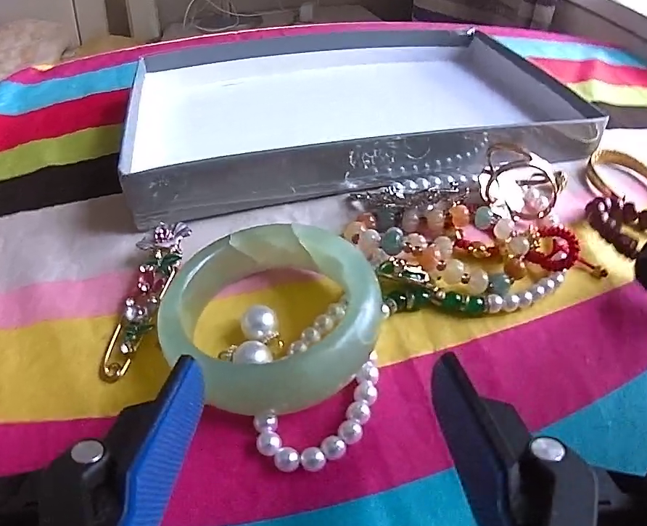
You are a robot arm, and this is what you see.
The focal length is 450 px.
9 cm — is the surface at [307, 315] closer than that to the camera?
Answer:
no
